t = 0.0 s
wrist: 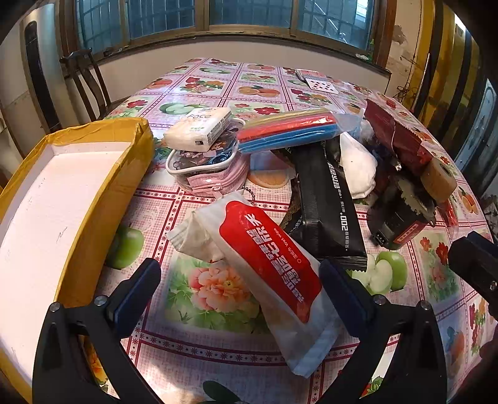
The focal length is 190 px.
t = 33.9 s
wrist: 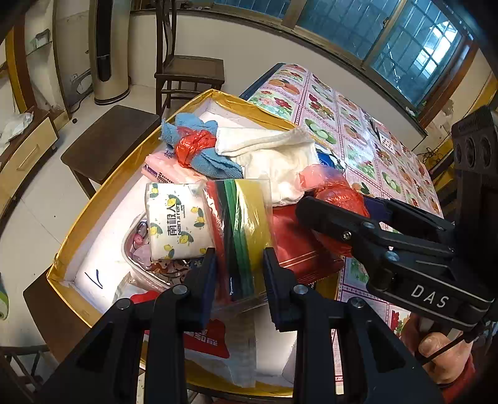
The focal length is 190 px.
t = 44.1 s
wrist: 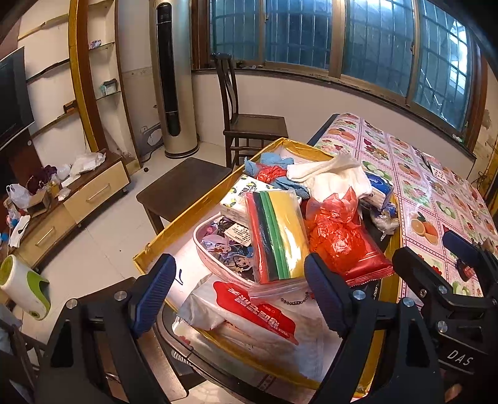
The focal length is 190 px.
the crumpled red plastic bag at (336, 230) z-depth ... 0.130m
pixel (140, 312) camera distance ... 0.061m
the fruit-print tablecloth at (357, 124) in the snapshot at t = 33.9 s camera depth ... 0.460m
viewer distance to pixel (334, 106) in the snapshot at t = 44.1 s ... 1.190m
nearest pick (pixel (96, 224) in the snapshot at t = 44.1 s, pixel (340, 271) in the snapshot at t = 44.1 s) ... pixel (340, 271) in the snapshot at t = 44.1 s
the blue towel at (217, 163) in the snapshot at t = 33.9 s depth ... 0.159m
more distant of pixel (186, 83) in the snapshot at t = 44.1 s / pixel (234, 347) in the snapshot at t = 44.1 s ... pixel (186, 83) in the snapshot at t = 44.1 s
